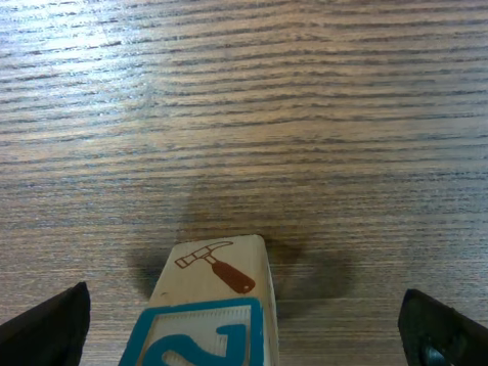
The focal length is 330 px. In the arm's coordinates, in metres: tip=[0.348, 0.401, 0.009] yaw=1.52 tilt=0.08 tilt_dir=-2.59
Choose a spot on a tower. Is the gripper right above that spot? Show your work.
Tower: pixel (215, 275)
Going straight down, the gripper lands at: (246, 268)
Gap right in the image ~ -0.009 m
Gap up in the image ~ 0.011 m, ignoring height (the point only appears below the landing spot because of the viewpoint)
Image right, in the arm's axes = (cos(yaw), sin(yaw)) = (cos(1.52), sin(1.52)) = (0.051, 0.999)
Image up, in the arm's axes = (-sin(yaw), cos(yaw)) = (-0.999, 0.051)
Move = gap right * image right + gap up * image up = -0.009 * (0.051, 0.999) + 0.011 * (-0.999, 0.051) = (-0.011, -0.008) m
New position = tip + move = (0.348, 0.401) + (-0.011, -0.008) = (0.337, 0.393) m
Distance to move = sqrt((-0.011)**2 + (-0.008)**2) = 0.014 m
Lined up (within 0.02 m)? 0.014 < 0.02, so yes
